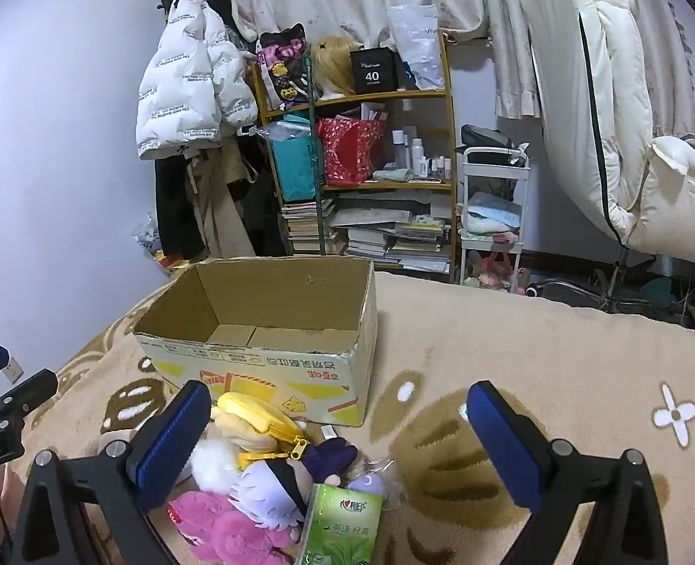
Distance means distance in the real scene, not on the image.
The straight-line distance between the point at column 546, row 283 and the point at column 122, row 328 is 54.6 in.
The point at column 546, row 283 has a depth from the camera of 41.2 in.
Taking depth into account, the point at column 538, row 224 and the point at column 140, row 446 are 56.2 in apart.
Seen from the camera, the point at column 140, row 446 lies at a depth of 2.3 in.
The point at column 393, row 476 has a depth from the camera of 9.0 in.
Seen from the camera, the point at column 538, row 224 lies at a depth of 44.5 in.
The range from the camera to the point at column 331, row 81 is 36.7 in.
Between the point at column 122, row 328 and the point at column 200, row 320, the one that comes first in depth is the point at column 200, row 320.
